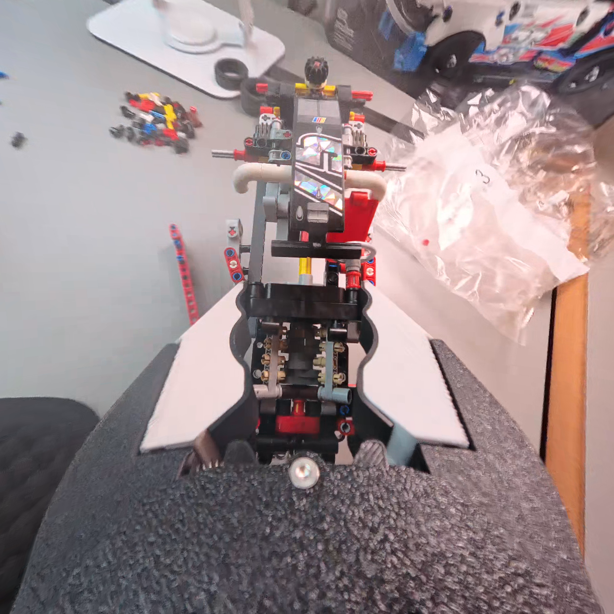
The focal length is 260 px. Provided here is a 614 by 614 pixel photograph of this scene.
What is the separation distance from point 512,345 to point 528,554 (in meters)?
0.29

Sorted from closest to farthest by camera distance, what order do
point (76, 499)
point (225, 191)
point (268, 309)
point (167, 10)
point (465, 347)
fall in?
point (76, 499) < point (268, 309) < point (465, 347) < point (225, 191) < point (167, 10)

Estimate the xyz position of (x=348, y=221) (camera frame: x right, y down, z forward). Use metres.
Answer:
(0.022, -0.046, 0.138)

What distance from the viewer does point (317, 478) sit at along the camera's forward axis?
0.05 meters

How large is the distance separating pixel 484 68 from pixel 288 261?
0.35m

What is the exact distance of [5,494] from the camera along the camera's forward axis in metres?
0.16

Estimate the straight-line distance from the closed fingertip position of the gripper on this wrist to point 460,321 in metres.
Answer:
0.20

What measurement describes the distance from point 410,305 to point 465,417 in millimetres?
218

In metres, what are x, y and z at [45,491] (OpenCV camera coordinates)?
(-0.167, 0.118, 0.165)

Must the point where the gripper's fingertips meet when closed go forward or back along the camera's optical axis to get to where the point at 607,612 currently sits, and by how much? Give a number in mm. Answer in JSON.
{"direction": "forward", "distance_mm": 21}

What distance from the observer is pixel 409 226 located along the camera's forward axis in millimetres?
282

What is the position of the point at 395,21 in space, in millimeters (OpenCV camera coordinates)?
(117, -377, 340)

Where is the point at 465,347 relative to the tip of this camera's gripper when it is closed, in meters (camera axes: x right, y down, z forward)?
(0.162, 0.056, 0.111)

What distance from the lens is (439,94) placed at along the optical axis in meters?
0.37

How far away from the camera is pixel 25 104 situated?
0.29 meters

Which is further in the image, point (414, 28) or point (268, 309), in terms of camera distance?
point (414, 28)

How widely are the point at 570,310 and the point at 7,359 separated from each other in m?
0.52

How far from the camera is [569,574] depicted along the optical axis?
4.3 centimetres

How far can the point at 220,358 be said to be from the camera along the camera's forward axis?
83 millimetres

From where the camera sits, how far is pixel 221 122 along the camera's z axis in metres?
0.32

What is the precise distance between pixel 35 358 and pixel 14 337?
27 mm

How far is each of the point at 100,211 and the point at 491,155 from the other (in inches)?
16.41

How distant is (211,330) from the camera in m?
0.10

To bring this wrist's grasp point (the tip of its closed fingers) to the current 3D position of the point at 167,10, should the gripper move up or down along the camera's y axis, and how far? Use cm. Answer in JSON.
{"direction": "up", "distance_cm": 41.0}

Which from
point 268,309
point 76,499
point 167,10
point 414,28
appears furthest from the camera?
point 167,10

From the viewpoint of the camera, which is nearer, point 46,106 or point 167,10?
point 46,106

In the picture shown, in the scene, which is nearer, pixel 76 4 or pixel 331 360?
pixel 331 360
